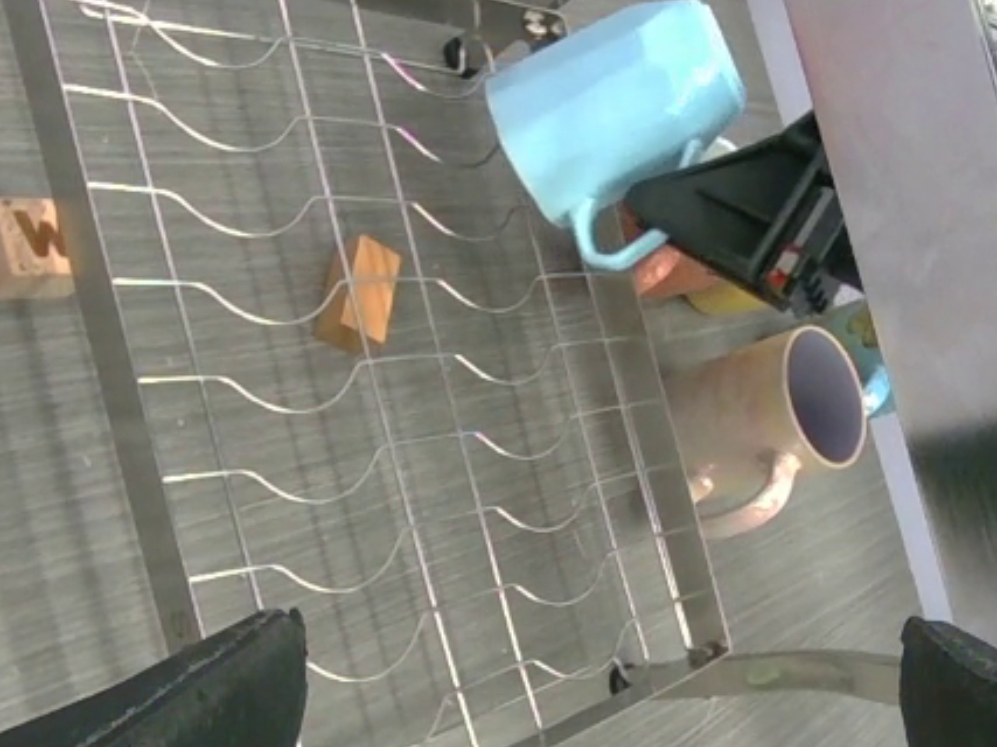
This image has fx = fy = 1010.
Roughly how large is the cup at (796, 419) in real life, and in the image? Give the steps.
Real span ≈ 11.8 cm
Opposite edges: (686, 462), (860, 395)
Span in the image = √((860 - 686)² + (462 - 395)²) = 186 px
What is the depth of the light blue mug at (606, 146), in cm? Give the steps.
Real span ≈ 11.1 cm
Opposite edges: (529, 188), (739, 76)
Span in the image = √((739 - 529)² + (188 - 76)²) = 238 px
Distance = focal length · real span / span in the image = 1010 · 11.1 / 238 = 47.1 cm
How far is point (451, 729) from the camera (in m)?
0.503
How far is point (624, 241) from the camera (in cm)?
50.9
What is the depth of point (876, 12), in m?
0.166
